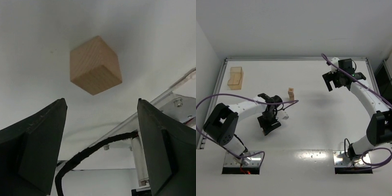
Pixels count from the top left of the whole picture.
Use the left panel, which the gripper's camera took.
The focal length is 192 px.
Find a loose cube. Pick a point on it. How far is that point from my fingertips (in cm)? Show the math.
Where the fingertips would meet: pixel (100, 103), depth ≈ 14.9 cm
Loose cube: pixel (95, 65), depth ≈ 13.3 cm
Forward = object depth − fingertip depth = 13.3 − 14.9 = -1.6 cm
Right of the fingertips ≈ -0.3 cm
Down from the fingertips ≈ -2.8 cm
Total distance = √(forward² + right² + down²) = √((-1.6)² + (-0.3)² + (-2.8)²) = 3.2 cm
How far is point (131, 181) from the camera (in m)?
0.62
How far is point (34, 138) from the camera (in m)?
0.08
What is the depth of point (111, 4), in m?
0.12
